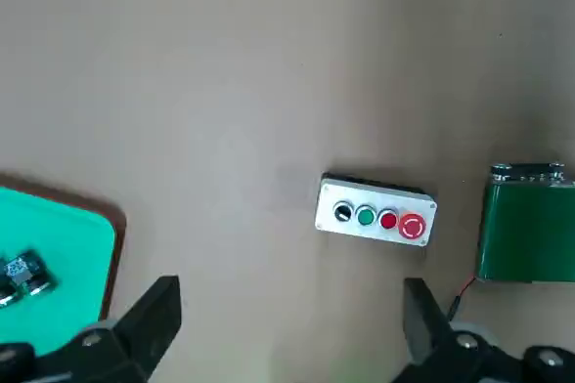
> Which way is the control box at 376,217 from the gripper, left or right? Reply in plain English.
With respect to the fingers, the control box at 376,217 is located on the right.
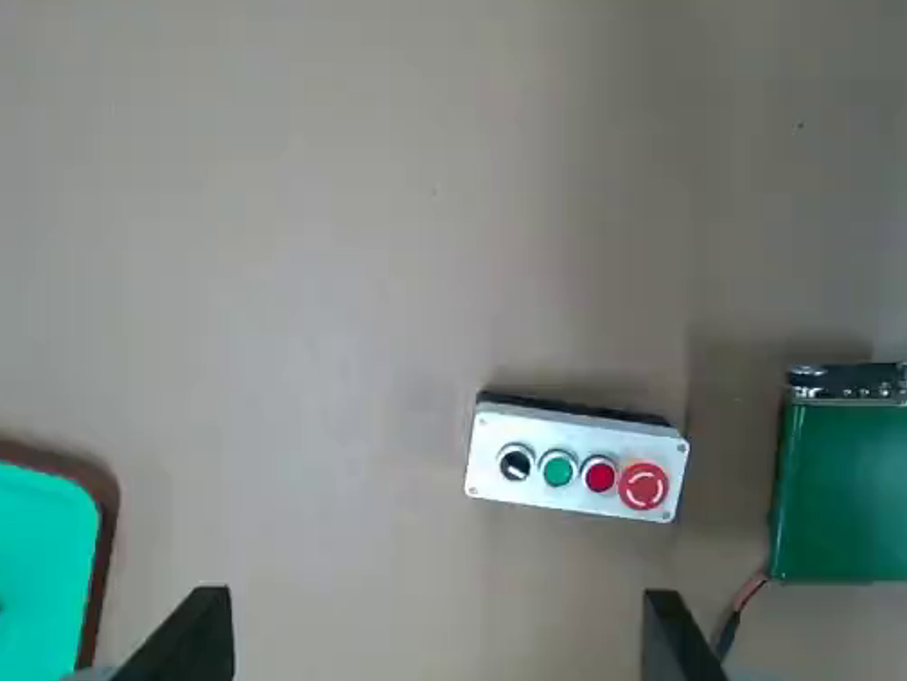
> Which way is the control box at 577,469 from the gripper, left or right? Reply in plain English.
With respect to the fingers, the control box at 577,469 is located on the right.
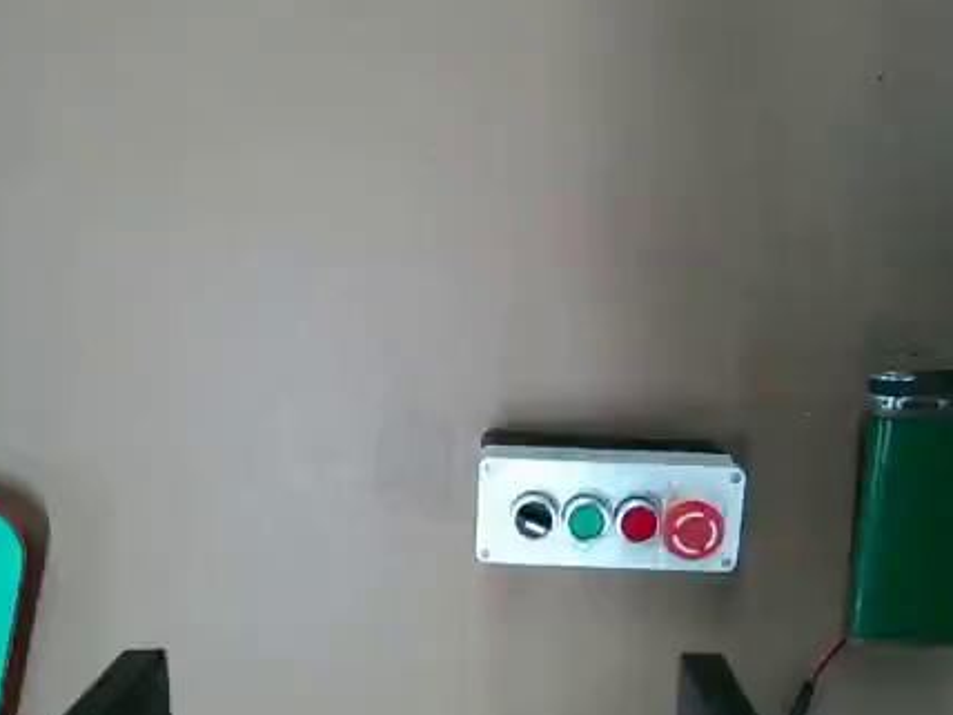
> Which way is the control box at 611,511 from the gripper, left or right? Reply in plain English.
With respect to the fingers, the control box at 611,511 is located on the right.
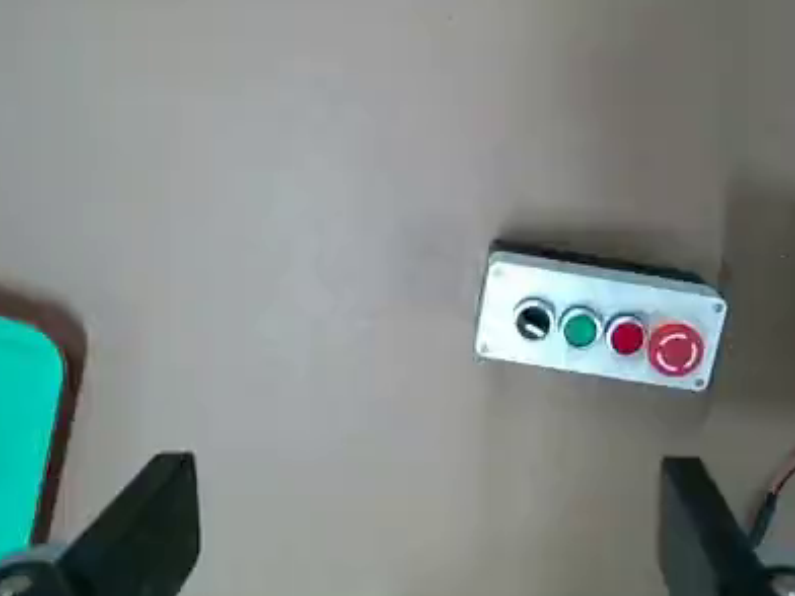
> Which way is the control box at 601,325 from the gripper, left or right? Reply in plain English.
With respect to the fingers, the control box at 601,325 is located on the right.
